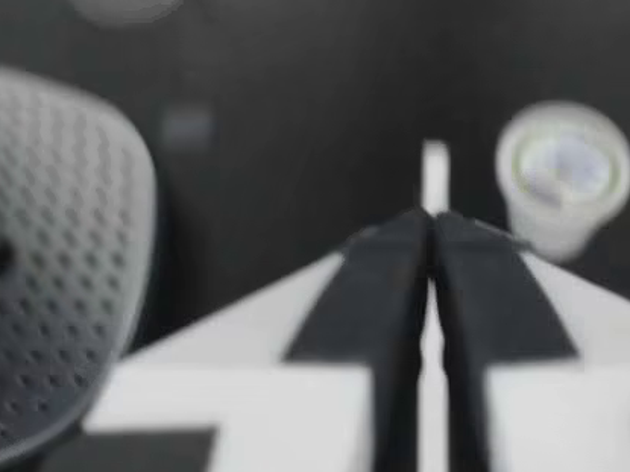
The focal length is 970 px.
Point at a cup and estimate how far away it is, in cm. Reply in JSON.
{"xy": [563, 158], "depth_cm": 36.6}
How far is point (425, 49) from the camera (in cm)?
43.0
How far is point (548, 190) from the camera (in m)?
0.357
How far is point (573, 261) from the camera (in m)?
0.379
